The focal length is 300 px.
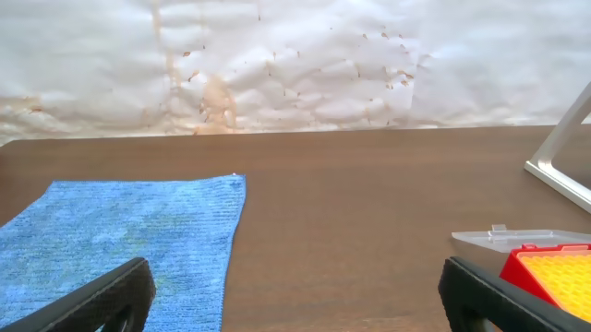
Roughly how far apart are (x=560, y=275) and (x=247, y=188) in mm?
355

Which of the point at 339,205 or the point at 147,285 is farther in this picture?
the point at 339,205

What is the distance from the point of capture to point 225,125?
61.6 cm

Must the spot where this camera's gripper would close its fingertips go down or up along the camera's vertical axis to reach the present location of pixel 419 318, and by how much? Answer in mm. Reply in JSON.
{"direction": "down", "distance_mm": 99}

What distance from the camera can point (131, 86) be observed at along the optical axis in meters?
0.568

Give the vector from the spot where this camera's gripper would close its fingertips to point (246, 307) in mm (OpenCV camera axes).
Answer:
(-40, 94, 179)

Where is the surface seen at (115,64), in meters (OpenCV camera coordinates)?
(-0.320, -0.191, 0.549)

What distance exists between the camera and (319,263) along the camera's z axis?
32.0 centimetres

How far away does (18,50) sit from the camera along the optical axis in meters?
0.530

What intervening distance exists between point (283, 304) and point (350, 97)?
43.8 cm

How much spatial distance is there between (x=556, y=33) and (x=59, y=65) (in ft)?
3.047

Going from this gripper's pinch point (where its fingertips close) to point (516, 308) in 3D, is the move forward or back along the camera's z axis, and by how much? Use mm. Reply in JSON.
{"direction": "back", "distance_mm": 32}

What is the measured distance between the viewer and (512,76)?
1.950 ft

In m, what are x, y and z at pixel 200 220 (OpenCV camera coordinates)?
(-0.111, 0.067, 0.376)

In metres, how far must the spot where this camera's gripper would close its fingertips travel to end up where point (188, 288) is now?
0.231

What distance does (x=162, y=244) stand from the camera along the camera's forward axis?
1.120 feet

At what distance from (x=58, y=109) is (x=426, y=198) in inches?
26.87

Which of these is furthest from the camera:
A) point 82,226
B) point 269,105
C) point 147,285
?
point 269,105

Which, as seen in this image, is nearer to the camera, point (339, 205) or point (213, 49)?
point (339, 205)

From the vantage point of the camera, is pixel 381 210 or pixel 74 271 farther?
pixel 381 210

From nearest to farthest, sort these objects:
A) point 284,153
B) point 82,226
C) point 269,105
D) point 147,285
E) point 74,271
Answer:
point 147,285 → point 74,271 → point 82,226 → point 284,153 → point 269,105

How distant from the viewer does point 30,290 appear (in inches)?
11.41

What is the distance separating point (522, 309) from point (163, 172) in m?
0.491

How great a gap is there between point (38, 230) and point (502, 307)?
46.8 cm

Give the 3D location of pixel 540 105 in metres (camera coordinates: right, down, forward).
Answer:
(0.530, -0.130, 0.624)

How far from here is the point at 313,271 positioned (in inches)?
12.21

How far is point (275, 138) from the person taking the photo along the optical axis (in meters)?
0.598
